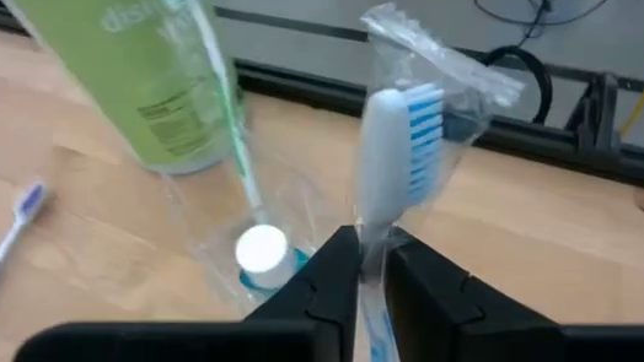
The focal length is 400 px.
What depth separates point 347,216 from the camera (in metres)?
0.282

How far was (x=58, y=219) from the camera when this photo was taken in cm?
31.1

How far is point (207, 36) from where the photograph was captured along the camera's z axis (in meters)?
0.205

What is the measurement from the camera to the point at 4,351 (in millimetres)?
258

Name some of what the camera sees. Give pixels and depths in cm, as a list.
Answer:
- blue toothbrush (392,134): 8.0 cm

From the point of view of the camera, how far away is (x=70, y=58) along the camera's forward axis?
0.224m

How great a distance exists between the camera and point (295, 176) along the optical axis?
307 mm

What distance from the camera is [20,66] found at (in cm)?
42.8

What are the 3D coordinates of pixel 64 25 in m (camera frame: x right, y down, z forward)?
(-0.132, -0.080, 0.203)

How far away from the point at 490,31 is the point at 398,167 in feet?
5.944

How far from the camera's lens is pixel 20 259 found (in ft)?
0.967

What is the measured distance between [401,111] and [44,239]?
1.056 feet

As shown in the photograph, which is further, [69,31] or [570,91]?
[570,91]

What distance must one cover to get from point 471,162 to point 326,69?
1.417m

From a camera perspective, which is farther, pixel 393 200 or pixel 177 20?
pixel 177 20

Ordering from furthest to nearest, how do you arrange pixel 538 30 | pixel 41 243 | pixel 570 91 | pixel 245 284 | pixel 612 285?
pixel 538 30, pixel 570 91, pixel 41 243, pixel 612 285, pixel 245 284

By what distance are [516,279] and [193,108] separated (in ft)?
0.778

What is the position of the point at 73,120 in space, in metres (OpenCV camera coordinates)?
(-0.232, -0.056, 0.372)
